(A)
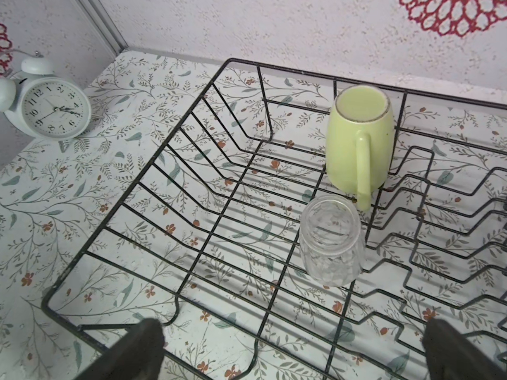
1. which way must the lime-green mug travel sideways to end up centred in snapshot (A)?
left
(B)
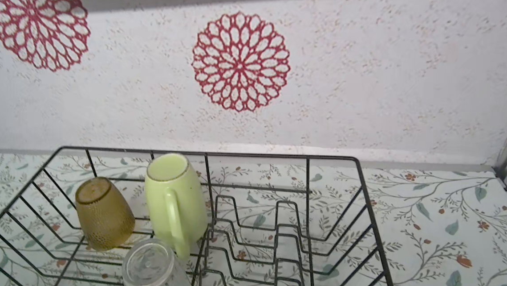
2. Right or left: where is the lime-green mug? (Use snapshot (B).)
left
